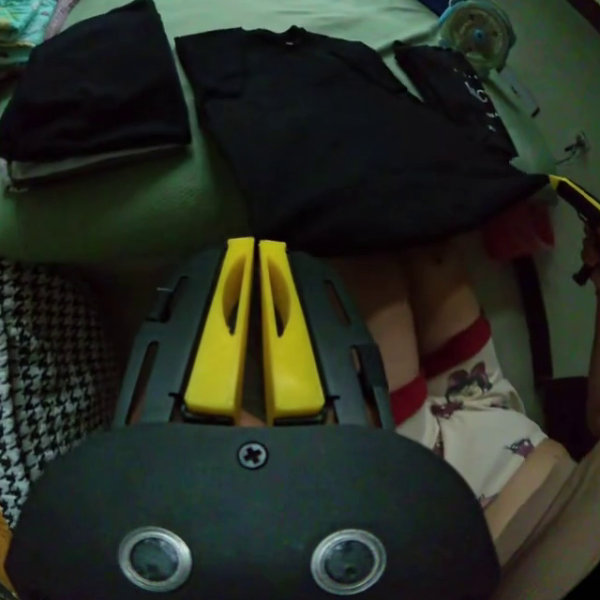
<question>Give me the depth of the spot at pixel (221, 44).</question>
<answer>43.7 cm</answer>
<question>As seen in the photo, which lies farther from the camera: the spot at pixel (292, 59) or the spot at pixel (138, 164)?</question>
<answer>the spot at pixel (292, 59)</answer>
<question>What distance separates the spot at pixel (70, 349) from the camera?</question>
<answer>52.0 cm</answer>
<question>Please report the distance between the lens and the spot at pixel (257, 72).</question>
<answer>46.2 cm</answer>
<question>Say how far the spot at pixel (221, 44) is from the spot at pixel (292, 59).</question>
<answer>18.9 cm</answer>
